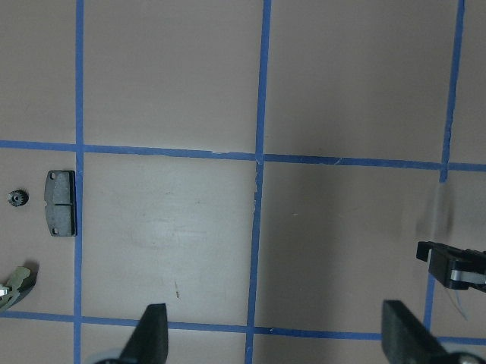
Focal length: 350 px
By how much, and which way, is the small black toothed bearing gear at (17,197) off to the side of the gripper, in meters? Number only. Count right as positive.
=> -0.318
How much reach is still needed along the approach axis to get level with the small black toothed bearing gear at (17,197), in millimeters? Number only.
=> 309
